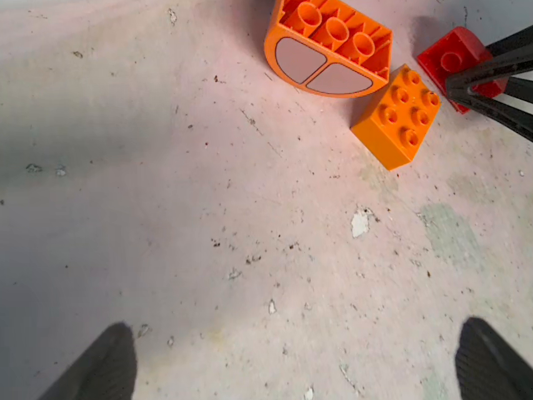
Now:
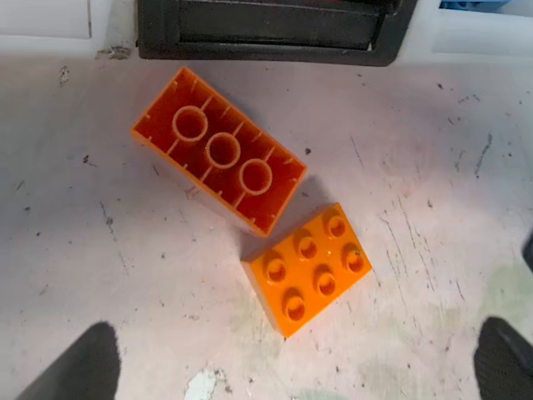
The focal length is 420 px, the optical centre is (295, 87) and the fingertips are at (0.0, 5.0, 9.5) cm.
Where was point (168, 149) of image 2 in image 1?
[305, 34]
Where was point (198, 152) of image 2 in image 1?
[323, 33]
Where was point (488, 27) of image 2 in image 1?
out of view
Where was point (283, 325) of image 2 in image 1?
[409, 150]
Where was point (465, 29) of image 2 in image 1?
out of view
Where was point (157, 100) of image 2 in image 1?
[284, 0]
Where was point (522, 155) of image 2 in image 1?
[488, 18]
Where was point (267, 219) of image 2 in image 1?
[383, 71]
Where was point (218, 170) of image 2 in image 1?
[340, 44]
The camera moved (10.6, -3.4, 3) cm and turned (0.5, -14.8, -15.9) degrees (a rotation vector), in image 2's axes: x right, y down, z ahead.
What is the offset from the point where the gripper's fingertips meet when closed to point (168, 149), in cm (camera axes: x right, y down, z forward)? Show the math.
Match in image 1: (305, 34)
Lens distortion: small
Without the rotation = (305, 34) rotated by (-0.5, 14.8, 15.9) degrees = (430, 56)
Disparity in x = 430 - 168 = 262 px
Pixels from centre = 430 - 295 = 135 px
Depth = (focal length × move right - pixels from centre × move ahead) / disparity = (420 × 10.6 - 135 × 3) / 262 = (4452 - 405) / 262 = 4047 / 262 = 15.4 cm
Right of the camera ≈ -4.7 cm
Down from the camera ≈ 2.1 cm
From the fingertips = (right, down, depth) - fingertips = (-4.7, 2.1, 15.4) - (0.0, 5.0, 9.5) = (-4.7, -2.9, 5.9) cm
Is that point where the fingertips would close? no
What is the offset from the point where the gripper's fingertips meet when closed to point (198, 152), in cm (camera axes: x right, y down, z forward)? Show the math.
Match in image 1: (323, 33)
Lens distortion: small
Without the rotation = (323, 33) rotated by (-0.5, 14.8, 15.9) degrees = (449, 60)
Disparity in x = 449 - 198 = 251 px
Pixels from centre = 449 - 295 = 154 px
Depth = (focal length × move right - pixels from centre × move ahead) / disparity = (420 × 10.6 - 154 × 3) / 251 = (4452 - 462) / 251 = 3990 / 251 = 15.9 cm
Right of the camera ≈ -3.7 cm
Down from the camera ≈ 2.3 cm
From the fingertips = (right, down, depth) - fingertips = (-3.7, 2.3, 15.9) - (0.0, 5.0, 9.5) = (-3.7, -2.7, 6.4) cm
Is that point where the fingertips would close? no
